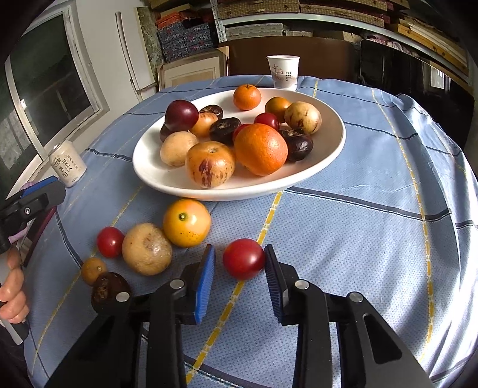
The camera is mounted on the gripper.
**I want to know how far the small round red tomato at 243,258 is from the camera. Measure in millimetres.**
109

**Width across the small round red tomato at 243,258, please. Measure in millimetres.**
27

